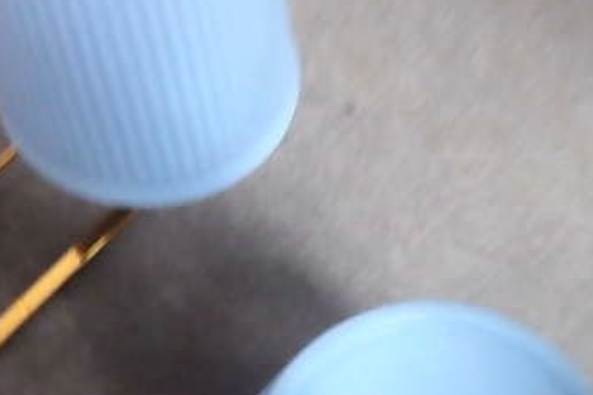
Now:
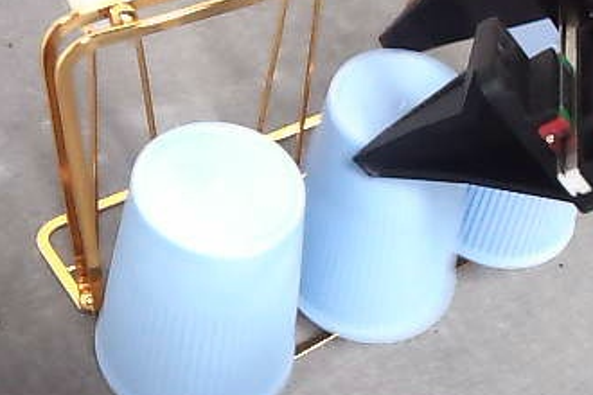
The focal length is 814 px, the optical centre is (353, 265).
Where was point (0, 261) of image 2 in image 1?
out of view
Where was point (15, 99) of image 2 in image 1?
out of view
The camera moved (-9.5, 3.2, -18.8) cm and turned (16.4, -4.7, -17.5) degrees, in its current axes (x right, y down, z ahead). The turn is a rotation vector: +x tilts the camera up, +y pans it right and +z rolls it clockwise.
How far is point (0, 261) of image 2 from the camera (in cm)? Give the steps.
In image 1: out of view, so can't triangulate
Depth by eye: about 40.5 cm
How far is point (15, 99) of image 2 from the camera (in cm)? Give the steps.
In image 1: out of view, so can't triangulate
Depth by eye: about 46.4 cm
